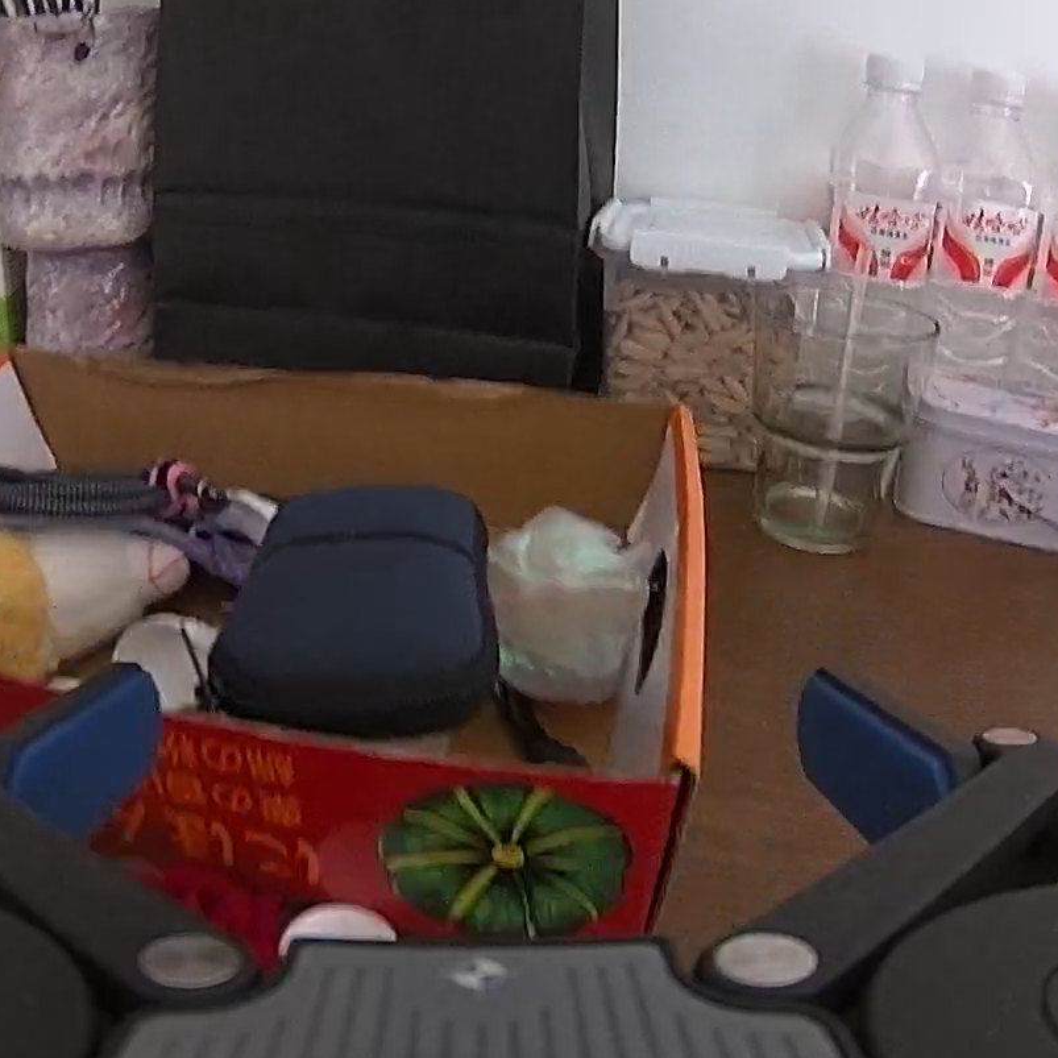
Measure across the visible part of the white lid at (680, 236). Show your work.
True span ≈ 11.9 cm
Opposite edges: (592, 228), (828, 251)
Span in the image = √((828 − 592)² + (251 − 228)²) = 237 px
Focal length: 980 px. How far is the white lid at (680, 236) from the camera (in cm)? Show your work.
Depth = focal length × true span / span in the image = 980 × 11.9 / 237 = 49.2 cm
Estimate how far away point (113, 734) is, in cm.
11.1
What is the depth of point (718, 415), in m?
0.496
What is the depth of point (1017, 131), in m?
0.469
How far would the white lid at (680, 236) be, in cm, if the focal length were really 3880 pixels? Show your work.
Depth = focal length × true span / span in the image = 3880 × 11.9 / 237 = 194.8 cm
